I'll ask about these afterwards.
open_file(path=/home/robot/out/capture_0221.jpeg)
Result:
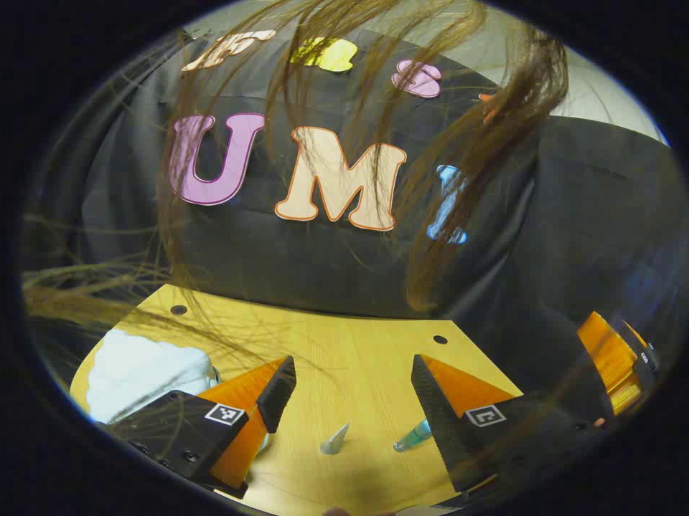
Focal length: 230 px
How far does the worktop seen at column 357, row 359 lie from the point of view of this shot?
The range from the camera to the worktop seen at column 357, row 359 is 57.4 centimeters.
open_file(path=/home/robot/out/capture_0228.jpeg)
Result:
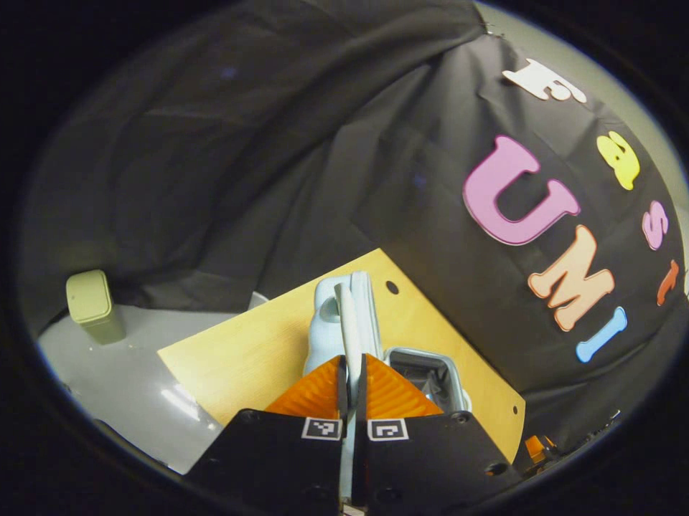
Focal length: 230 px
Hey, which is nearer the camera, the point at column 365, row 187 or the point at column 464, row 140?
The point at column 365, row 187 and the point at column 464, row 140 differ in depth, and the closer of them is the point at column 464, row 140.
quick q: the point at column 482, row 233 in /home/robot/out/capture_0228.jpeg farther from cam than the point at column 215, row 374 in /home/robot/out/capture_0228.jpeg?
yes
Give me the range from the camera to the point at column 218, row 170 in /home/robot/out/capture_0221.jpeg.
The point at column 218, row 170 in /home/robot/out/capture_0221.jpeg appears at a camera distance of 52.7 centimeters.
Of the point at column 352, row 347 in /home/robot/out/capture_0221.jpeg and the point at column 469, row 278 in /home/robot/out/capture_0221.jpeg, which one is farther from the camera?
As for the point at column 469, row 278 in /home/robot/out/capture_0221.jpeg and the point at column 352, row 347 in /home/robot/out/capture_0221.jpeg, the farther away is the point at column 469, row 278 in /home/robot/out/capture_0221.jpeg.
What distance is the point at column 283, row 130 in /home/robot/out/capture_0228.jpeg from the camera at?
Measured from the camera, the point at column 283, row 130 in /home/robot/out/capture_0228.jpeg is 54.3 centimeters away.
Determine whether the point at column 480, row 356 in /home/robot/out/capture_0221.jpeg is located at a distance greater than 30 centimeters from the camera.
yes
